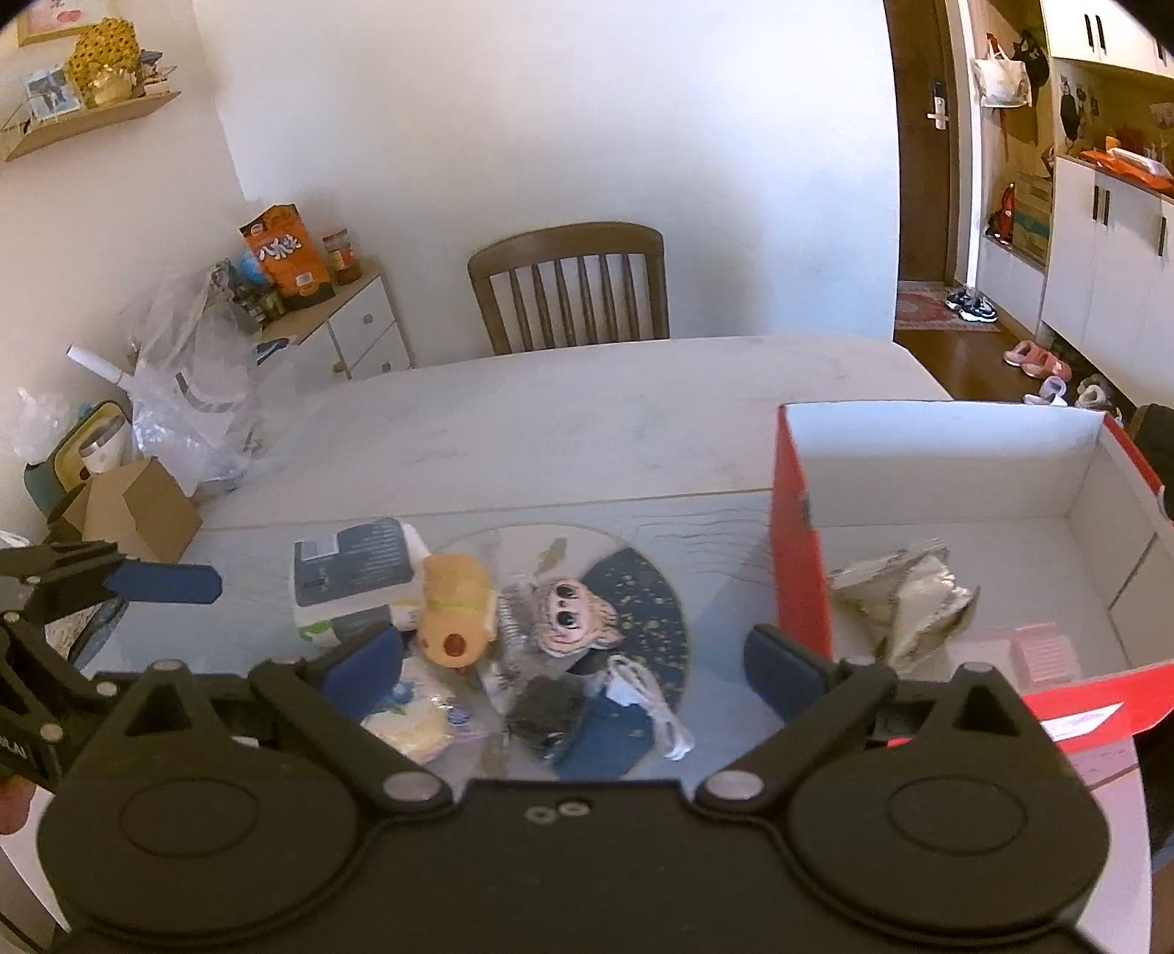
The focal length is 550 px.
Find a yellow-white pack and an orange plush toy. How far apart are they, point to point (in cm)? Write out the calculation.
Yellow-white pack: pixel (411, 723), depth ≈ 27.5 cm
Orange plush toy: pixel (452, 610), depth ≈ 31.3 cm
Gap across the image ≈ 6.1 cm
Depth gap = 31.3 - 27.5 = 3.8 cm
Total distance = sqrt(gap across the image^2 + depth gap^2) = sqrt(6.1^2 + 3.8^2) = 7.2 cm
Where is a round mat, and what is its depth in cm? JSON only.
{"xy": [647, 610], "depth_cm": 36.1}
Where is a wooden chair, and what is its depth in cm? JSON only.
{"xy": [570, 286], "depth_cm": 123.6}
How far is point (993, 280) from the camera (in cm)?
203.4
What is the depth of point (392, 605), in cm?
36.7
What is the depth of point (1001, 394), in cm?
165.0
